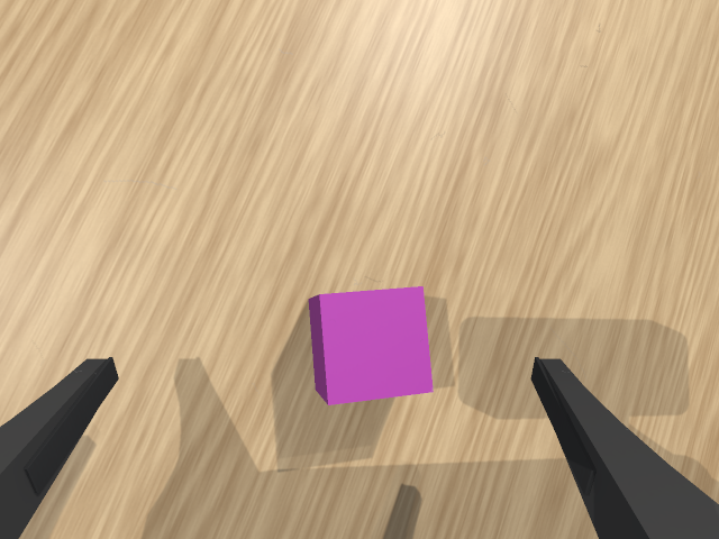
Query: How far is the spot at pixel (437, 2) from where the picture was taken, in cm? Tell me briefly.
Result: Its depth is about 16.4 cm.
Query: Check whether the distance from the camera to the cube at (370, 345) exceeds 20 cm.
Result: No
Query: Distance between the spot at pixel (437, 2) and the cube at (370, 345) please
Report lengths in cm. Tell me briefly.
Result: Approximately 11.9 cm.
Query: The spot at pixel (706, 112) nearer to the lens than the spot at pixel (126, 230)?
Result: No
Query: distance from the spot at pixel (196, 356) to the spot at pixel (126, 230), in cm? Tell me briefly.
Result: ~4.0 cm
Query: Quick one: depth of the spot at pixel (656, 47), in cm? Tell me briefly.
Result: That's 18.1 cm.
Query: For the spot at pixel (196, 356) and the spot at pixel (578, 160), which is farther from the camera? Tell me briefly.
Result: The spot at pixel (578, 160), I'd say.
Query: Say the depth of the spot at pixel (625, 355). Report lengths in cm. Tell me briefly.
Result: About 16.5 cm.
